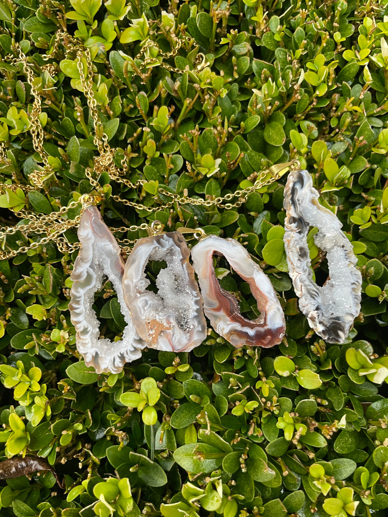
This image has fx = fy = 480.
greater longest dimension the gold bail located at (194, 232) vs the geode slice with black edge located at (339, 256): The geode slice with black edge.
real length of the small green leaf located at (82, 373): 1.3 cm.
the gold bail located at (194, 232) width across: 0.4 cm.
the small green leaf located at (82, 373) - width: 0.9 cm.
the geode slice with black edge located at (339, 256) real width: 2.7 cm.
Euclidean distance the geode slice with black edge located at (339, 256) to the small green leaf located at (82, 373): 11.5 cm.
